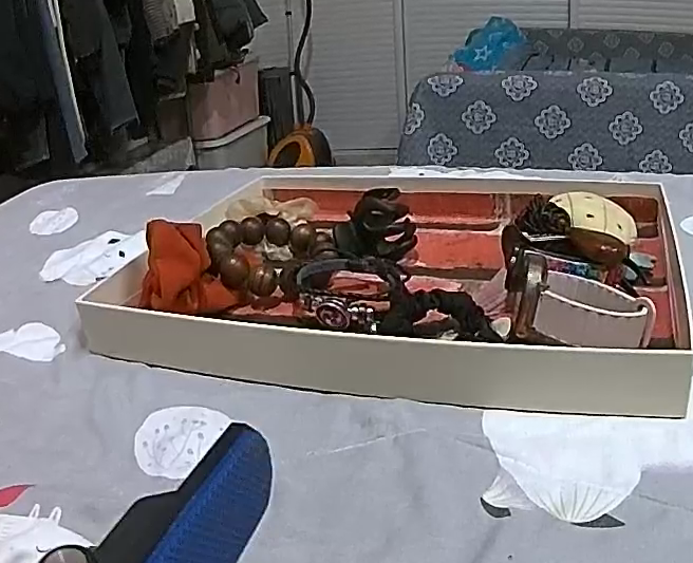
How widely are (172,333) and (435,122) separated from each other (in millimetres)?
1324

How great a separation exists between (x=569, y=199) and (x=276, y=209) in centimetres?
22.7

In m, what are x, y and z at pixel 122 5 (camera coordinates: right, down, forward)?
(-0.798, -0.874, 1.954)

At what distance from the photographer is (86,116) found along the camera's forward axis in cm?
193.7

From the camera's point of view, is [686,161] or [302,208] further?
[686,161]

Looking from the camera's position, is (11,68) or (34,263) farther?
(11,68)

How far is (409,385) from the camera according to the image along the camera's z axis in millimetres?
288

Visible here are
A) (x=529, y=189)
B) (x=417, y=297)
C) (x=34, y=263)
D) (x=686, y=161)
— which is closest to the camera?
(x=417, y=297)

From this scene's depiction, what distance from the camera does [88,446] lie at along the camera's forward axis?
11.50 inches

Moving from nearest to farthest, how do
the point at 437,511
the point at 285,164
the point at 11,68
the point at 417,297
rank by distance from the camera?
1. the point at 437,511
2. the point at 417,297
3. the point at 11,68
4. the point at 285,164

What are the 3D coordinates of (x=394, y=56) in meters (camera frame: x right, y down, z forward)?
(0.229, -1.240, 3.476)

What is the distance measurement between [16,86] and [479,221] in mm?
1582

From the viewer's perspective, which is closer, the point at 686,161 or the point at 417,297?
the point at 417,297

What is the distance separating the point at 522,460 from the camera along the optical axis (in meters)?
0.25

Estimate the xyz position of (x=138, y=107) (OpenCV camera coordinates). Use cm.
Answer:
(-80.4, -62.0, 230.2)

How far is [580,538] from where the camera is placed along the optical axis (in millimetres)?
202

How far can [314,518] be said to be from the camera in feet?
0.77

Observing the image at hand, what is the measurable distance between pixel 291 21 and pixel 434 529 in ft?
11.98

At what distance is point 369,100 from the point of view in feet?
11.83

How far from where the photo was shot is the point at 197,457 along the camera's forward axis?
277 mm

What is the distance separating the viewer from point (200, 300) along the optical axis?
0.38 meters

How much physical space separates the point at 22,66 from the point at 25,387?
1.58 meters

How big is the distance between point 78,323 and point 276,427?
0.632 ft
